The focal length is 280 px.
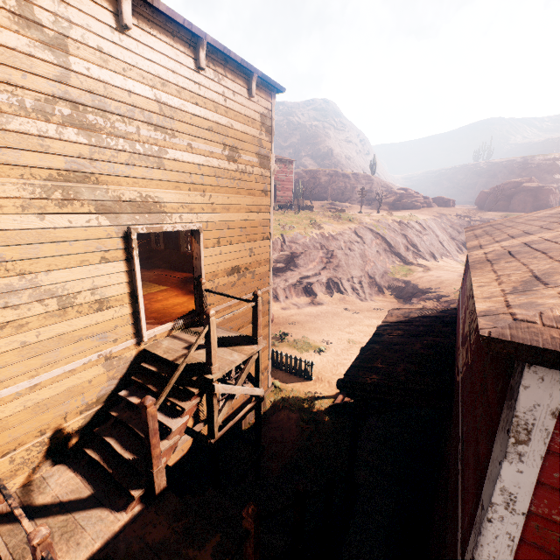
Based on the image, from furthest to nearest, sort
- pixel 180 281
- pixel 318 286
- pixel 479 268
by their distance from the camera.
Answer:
pixel 318 286 → pixel 180 281 → pixel 479 268

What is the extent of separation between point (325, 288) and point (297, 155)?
52.7m

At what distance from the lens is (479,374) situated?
2.91m

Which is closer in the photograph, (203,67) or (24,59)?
(24,59)

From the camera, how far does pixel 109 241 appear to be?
5012 mm

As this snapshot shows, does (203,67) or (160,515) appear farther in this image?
(203,67)

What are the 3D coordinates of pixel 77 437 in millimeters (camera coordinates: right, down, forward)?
(-3651, 2847, 5047)

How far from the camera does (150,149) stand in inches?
212

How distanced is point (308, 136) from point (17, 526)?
7730 cm

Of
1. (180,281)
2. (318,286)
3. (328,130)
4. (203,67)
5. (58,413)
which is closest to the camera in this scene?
(58,413)

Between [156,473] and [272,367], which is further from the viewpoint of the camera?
[272,367]

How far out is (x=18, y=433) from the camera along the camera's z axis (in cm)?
430

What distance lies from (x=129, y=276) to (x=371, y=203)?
183 feet

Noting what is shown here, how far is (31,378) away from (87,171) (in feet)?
11.0

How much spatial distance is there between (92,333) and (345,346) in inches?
533

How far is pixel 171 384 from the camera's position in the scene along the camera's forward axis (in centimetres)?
424

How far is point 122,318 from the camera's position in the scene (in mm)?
5438

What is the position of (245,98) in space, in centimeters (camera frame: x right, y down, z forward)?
(-91, -476, 735)

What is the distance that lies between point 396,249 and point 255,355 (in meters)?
27.4

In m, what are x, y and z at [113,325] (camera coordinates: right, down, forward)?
(-3.15, 0.85, 5.29)

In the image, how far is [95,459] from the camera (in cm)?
464

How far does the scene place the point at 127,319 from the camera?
5.51 metres

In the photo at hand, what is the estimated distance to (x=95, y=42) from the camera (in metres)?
4.38
